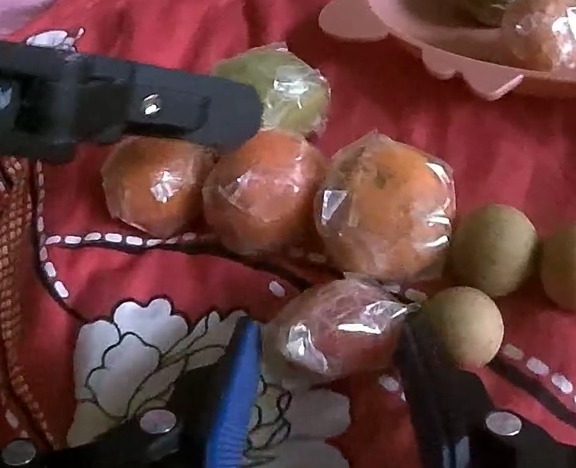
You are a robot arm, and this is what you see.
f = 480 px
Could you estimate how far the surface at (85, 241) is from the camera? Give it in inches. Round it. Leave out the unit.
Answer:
7
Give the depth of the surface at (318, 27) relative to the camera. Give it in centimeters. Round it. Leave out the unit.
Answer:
21
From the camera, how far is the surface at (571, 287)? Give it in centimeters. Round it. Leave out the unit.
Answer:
11
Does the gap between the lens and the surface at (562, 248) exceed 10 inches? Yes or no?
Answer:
no
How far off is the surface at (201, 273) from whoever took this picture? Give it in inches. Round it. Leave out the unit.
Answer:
6
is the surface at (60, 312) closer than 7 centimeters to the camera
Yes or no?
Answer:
no
